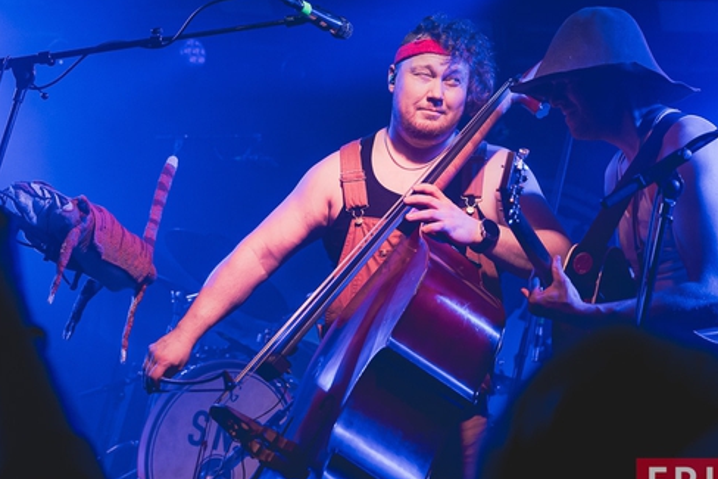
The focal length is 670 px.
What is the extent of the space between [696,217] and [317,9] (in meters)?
2.13

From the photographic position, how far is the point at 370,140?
3492 mm

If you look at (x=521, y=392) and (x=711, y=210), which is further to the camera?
(x=521, y=392)

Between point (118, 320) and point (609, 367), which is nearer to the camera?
point (609, 367)

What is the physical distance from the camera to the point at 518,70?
6.30 metres

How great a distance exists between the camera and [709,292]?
237 cm

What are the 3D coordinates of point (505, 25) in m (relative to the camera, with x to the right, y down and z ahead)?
(1.32, -1.92, 5.98)

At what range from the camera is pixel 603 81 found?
3083 millimetres

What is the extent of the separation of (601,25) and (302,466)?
234 cm

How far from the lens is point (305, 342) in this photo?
5882mm

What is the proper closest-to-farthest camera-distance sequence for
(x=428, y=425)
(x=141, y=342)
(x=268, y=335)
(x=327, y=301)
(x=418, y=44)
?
(x=428, y=425) → (x=327, y=301) → (x=418, y=44) → (x=268, y=335) → (x=141, y=342)

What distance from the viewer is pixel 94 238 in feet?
12.3

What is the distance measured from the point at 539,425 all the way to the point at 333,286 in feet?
4.08

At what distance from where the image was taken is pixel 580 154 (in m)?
6.65

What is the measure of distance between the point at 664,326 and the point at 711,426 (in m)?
0.42

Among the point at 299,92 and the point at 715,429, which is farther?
the point at 299,92

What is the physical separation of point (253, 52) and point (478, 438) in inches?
216

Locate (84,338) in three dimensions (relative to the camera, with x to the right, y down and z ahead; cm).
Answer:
(-300, 108, 736)

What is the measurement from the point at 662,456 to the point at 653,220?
0.91 meters

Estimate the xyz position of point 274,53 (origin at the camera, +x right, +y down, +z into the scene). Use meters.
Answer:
(-0.90, -1.98, 7.12)

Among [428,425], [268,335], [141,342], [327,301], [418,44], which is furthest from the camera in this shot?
[141,342]

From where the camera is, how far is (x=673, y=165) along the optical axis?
225cm

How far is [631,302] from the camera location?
2.47 meters
